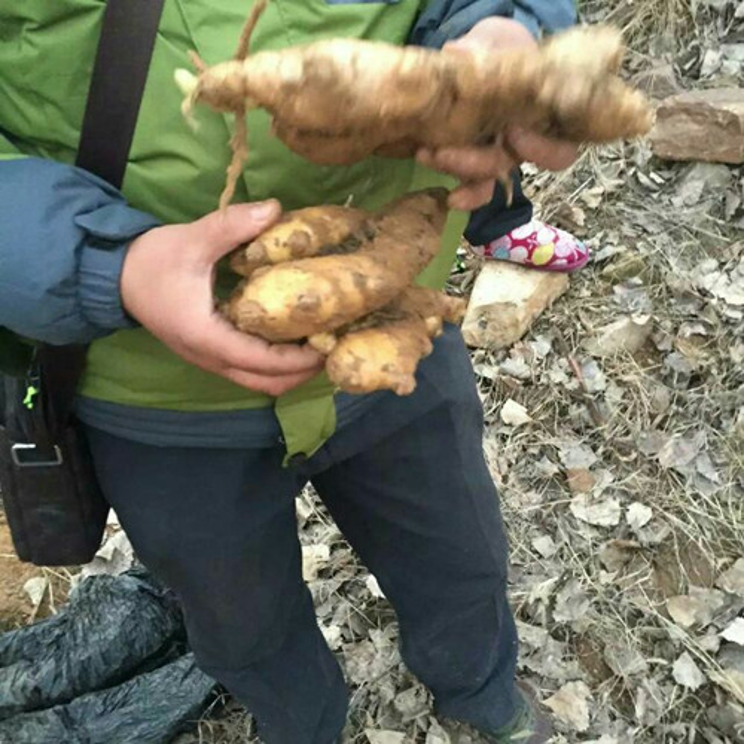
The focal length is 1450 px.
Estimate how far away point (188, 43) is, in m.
0.99
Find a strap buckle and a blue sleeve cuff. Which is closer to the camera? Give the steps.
Strap buckle: pixel (34, 456), depth ~ 118.7 cm
Blue sleeve cuff: pixel (103, 289), depth ~ 99.2 cm
Comparison: 99.2 < 118.7
Closer to the camera: blue sleeve cuff
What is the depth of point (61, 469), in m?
1.19
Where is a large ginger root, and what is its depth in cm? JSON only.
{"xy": [427, 94], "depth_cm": 88.2}
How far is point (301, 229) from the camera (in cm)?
95.2
